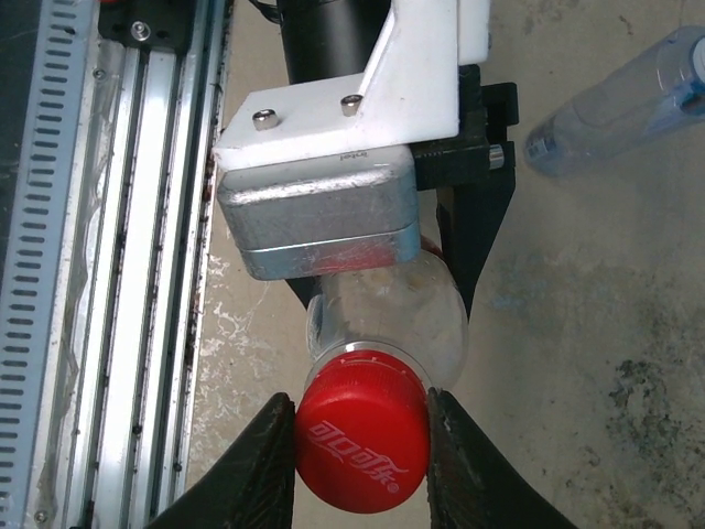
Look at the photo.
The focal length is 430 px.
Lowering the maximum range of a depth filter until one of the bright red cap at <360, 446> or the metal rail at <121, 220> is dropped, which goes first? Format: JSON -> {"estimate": "the metal rail"}
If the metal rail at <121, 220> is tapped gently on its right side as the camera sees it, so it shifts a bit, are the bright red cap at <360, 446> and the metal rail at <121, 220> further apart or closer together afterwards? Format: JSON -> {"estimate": "further apart"}
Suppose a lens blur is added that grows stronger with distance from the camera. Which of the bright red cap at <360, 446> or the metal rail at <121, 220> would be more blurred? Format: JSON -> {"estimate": "the metal rail"}
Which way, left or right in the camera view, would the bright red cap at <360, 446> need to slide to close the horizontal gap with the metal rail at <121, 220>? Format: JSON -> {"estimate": "left"}
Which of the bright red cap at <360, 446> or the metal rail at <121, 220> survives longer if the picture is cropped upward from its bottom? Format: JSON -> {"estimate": "the metal rail"}
